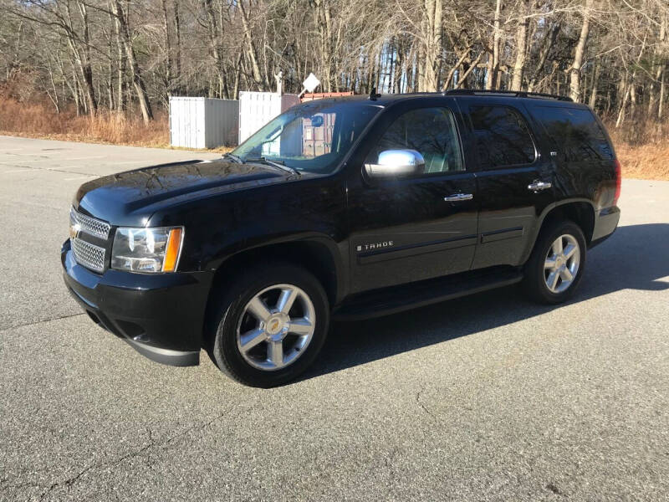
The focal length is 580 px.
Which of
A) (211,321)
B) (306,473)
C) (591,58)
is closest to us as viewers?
(306,473)

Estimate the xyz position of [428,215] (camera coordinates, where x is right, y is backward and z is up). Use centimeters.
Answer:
(69, -422, 26)

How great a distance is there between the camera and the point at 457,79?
28703 mm

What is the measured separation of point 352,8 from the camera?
2039 centimetres

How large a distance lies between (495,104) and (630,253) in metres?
4.00

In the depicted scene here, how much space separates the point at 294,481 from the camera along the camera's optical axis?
2742 millimetres

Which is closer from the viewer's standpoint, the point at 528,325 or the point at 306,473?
the point at 306,473

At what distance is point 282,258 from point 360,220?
1.97ft

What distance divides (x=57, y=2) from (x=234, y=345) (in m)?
38.9

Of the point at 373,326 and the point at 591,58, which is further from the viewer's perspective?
the point at 591,58

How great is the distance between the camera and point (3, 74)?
44656mm

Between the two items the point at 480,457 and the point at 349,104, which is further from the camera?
the point at 349,104

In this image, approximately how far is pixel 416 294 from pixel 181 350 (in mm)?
1766

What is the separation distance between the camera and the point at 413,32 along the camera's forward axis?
19688 millimetres

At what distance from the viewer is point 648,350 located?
441 cm

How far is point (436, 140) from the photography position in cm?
448

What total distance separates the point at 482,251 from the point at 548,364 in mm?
1035

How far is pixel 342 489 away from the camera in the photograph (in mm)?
2691

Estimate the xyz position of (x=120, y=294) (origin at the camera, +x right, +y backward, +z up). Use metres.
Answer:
(-1.20, -3.25, -0.25)

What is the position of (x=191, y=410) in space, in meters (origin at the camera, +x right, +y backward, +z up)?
(-0.83, -3.36, -0.93)

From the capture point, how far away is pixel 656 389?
3.77m

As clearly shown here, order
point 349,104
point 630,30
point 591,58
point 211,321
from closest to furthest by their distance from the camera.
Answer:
point 211,321
point 349,104
point 630,30
point 591,58

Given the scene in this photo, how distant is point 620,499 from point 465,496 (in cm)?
72
